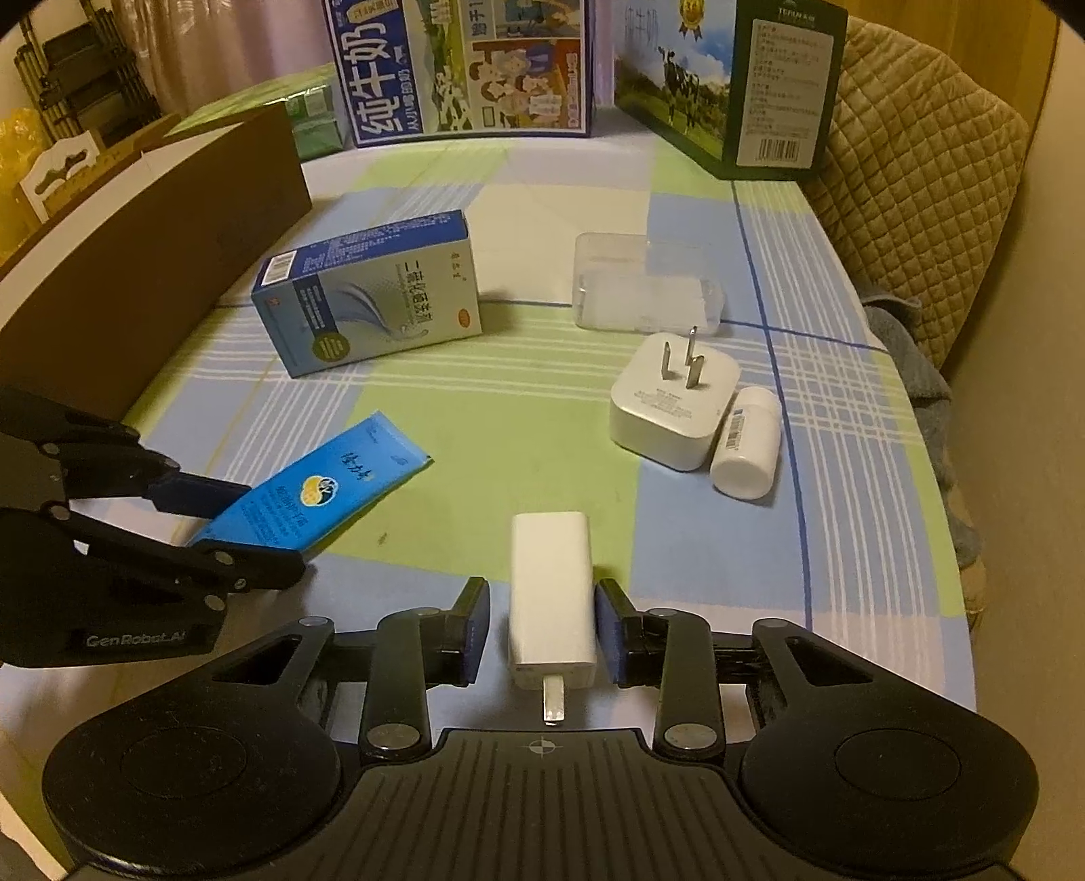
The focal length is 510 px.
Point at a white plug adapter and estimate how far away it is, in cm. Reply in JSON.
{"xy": [668, 402], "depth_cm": 21.3}
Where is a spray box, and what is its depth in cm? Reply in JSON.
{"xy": [374, 292], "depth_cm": 24.1}
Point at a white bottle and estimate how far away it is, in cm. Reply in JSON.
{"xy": [744, 463], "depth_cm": 19.7}
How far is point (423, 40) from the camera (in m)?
0.37
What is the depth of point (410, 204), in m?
0.39
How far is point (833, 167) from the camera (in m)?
0.48
